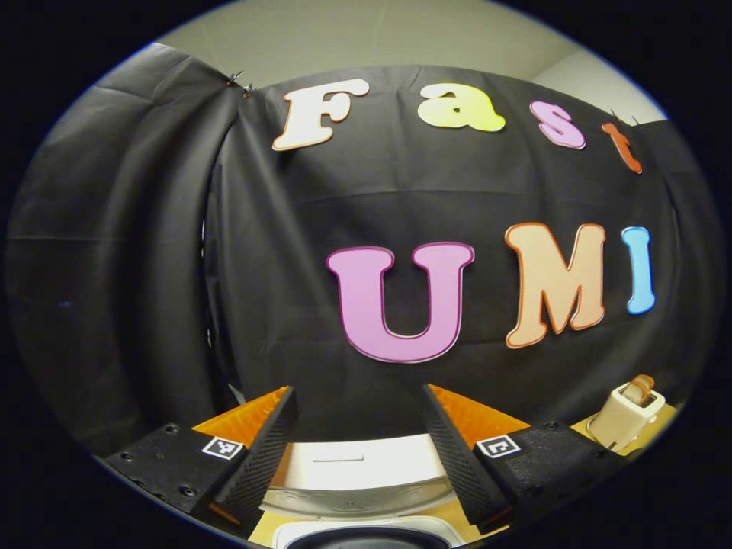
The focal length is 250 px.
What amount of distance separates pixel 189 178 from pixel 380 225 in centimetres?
46.6

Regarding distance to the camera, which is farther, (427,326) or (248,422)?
(427,326)

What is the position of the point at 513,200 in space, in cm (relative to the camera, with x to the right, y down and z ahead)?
(31.6, -18.1, 43.1)

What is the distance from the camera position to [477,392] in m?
0.443

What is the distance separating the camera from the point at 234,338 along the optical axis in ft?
1.535

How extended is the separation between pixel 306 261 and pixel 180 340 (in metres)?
0.342

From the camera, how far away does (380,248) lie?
49.9 cm

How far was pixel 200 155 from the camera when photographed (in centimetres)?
43.2

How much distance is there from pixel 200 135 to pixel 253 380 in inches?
28.10

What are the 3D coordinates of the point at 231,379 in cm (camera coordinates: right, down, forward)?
(-32.6, 29.0, 47.7)

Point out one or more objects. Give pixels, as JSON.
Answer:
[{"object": "raised lid", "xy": [354, 467]}, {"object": "toaster", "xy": [627, 412]}]

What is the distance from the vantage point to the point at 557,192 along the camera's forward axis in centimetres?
41.2

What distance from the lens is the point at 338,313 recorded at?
0.500m

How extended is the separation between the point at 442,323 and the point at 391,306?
11.2 cm

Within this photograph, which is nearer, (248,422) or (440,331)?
(248,422)

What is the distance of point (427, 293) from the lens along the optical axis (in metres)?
0.486

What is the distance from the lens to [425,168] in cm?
47.4
